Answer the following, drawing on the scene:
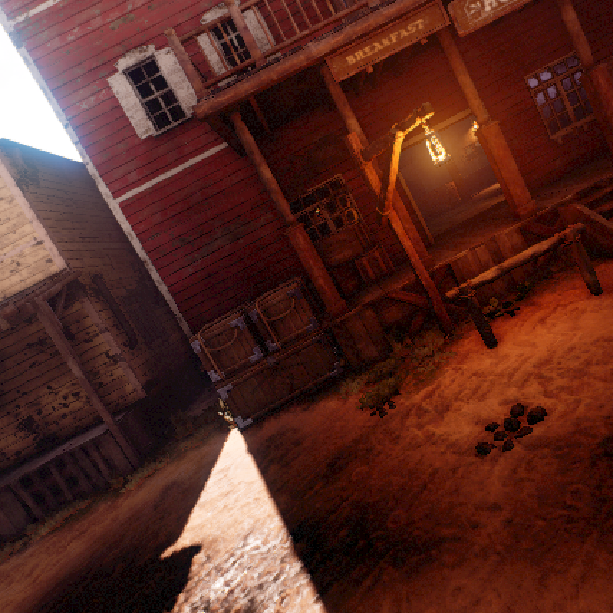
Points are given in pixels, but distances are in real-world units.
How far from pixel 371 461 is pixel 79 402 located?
846cm

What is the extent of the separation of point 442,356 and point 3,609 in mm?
6487

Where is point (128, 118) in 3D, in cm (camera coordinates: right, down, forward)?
(-370, -400, 1017)

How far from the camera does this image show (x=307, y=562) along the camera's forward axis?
380 centimetres

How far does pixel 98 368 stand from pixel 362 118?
8042 mm

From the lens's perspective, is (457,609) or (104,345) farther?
(104,345)

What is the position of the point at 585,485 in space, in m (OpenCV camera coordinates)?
(1.85, 1.18, 2.86)

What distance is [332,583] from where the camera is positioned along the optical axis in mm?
3394

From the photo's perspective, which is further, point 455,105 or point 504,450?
point 455,105

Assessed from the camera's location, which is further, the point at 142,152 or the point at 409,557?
the point at 142,152

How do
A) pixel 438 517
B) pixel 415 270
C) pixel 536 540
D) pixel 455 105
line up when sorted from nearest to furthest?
pixel 536 540 < pixel 438 517 < pixel 415 270 < pixel 455 105

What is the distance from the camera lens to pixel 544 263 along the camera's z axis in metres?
7.42

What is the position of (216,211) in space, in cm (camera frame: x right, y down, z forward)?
(-192, -209, 1034)

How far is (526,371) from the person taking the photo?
466 centimetres

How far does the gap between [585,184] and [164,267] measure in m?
8.59

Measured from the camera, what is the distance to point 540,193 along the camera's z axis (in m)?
9.02

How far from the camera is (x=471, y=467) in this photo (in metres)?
3.71

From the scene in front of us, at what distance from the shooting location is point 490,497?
128 inches

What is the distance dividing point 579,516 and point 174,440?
8799 mm

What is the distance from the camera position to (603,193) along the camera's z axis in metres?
6.88

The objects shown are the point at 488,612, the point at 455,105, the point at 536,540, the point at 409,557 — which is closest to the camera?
the point at 488,612

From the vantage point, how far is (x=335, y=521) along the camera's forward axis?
4091mm

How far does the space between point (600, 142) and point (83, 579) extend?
12.3 meters
